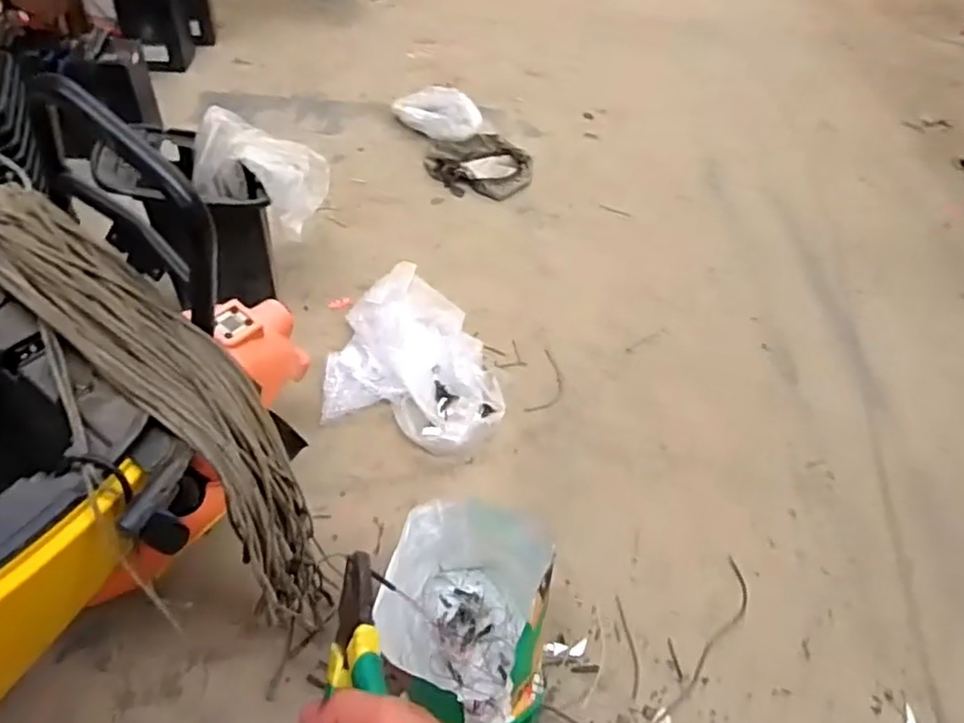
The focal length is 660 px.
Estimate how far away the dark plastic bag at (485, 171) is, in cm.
185.5
